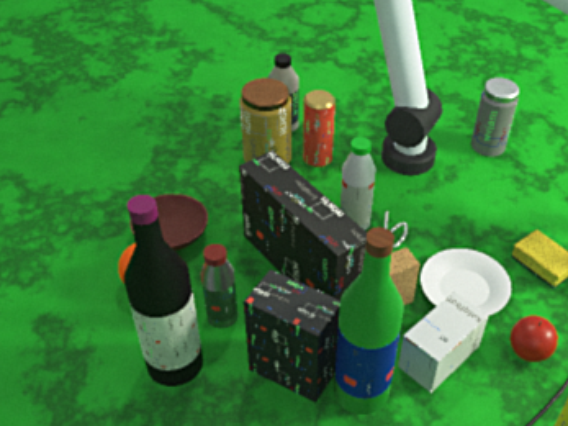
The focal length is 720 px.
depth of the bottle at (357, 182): 44.0 inches.
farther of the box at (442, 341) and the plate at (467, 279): The plate.
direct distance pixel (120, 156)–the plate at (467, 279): 25.7 inches.
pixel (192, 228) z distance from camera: 47.1 inches.
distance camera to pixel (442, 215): 48.1 inches.
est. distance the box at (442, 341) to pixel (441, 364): 1.2 inches.
